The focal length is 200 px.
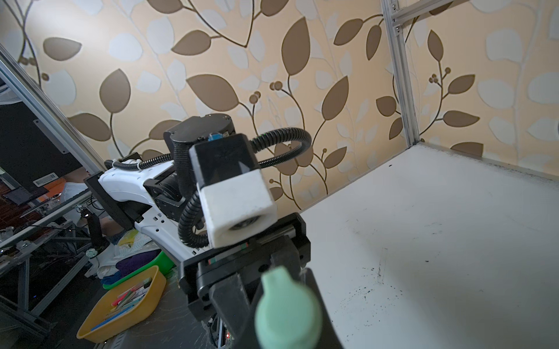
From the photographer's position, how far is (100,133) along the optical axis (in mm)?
576

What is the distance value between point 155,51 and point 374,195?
2.499 feet

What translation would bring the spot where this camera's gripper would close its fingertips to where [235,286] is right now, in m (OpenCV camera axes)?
(-0.032, 0.021, 0.032)

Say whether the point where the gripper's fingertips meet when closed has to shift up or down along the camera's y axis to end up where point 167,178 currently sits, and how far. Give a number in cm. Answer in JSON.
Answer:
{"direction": "up", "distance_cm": 4.0}

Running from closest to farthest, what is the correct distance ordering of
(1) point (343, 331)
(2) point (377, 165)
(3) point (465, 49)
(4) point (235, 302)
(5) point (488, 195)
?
(4) point (235, 302)
(1) point (343, 331)
(5) point (488, 195)
(3) point (465, 49)
(2) point (377, 165)

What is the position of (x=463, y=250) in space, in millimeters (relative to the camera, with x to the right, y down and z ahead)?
(359, 154, 398)

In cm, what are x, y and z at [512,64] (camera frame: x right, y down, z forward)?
(50.4, -22.1, 43.7)

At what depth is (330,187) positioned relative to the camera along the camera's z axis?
817 mm

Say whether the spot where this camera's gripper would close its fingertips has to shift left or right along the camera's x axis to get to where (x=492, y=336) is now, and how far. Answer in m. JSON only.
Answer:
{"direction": "right", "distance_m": 0.307}

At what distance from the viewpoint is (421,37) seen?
602mm

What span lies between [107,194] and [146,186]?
175 mm

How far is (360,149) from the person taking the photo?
0.790 metres

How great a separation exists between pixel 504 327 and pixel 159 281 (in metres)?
0.871

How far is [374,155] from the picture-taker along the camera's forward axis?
81.6cm

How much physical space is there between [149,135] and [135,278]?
0.501 meters

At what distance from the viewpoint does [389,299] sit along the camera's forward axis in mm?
386

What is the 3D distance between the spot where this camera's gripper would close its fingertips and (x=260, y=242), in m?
0.065

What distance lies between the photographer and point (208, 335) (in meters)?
0.482

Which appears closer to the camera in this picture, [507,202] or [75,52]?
[507,202]

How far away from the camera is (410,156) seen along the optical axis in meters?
0.720

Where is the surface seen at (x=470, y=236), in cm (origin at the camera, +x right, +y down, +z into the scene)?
(38.6, 13.3, 41.4)

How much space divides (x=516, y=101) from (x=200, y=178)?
70.3 cm

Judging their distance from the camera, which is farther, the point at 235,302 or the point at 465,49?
the point at 465,49

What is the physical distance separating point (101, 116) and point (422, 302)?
0.891 m

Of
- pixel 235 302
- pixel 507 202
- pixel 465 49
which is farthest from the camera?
pixel 465 49

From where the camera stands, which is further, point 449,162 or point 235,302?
point 449,162

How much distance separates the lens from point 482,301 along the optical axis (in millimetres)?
325
